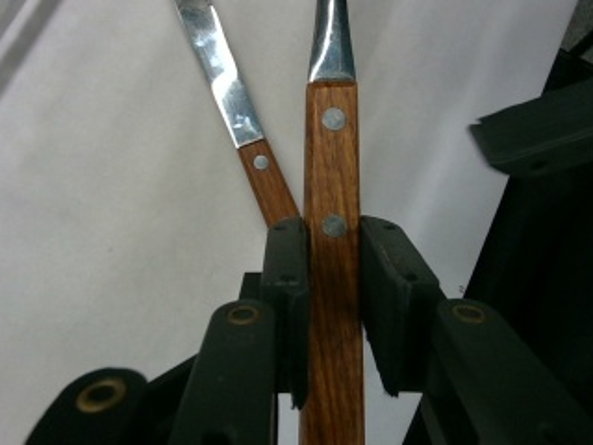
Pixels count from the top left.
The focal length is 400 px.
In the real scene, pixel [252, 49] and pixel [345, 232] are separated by thirteen centimetres, point to point.
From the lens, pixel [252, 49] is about eighteen centimetres away.
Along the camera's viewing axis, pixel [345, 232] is nine centimetres out.
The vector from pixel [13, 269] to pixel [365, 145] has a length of fifteen centimetres.
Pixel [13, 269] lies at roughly sixteen centimetres from the camera.
